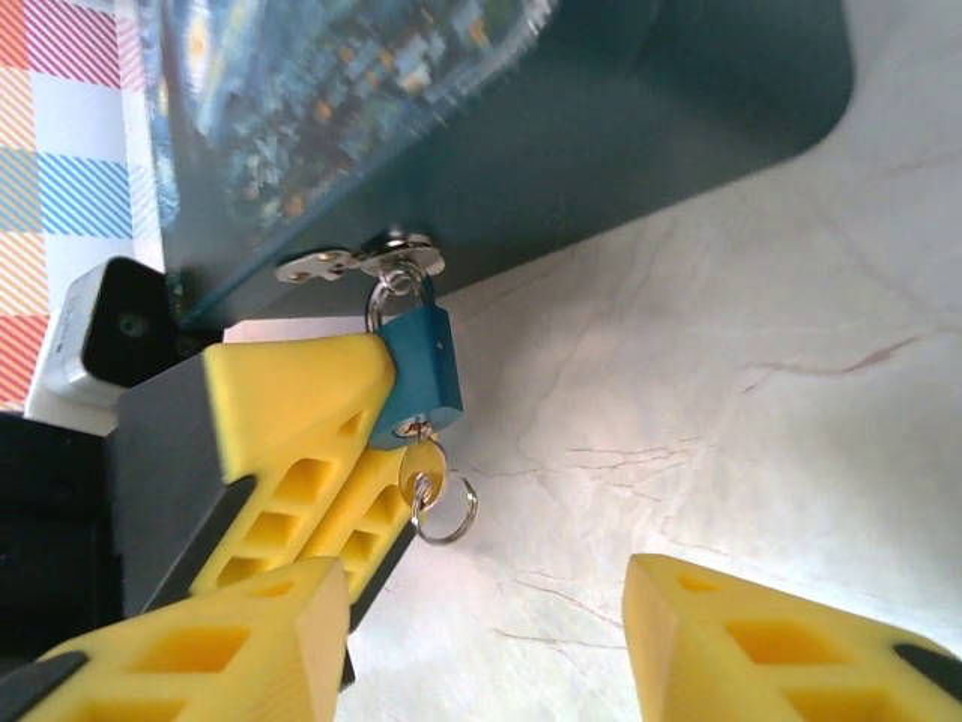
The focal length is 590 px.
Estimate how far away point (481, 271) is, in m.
0.163
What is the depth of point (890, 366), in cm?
9.9
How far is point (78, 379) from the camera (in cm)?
16.3
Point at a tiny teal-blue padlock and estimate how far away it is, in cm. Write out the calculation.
Location: (423, 402)
Endpoints: (413, 266), (415, 439)
Size in the image = √((415 − 413)² + (439 − 266)²) = 173 px
Physical size ≈ 3.6 cm
Depth = focal length × physical size ÷ size in the image = 590 × 3.6 ÷ 173 = 12.3 cm
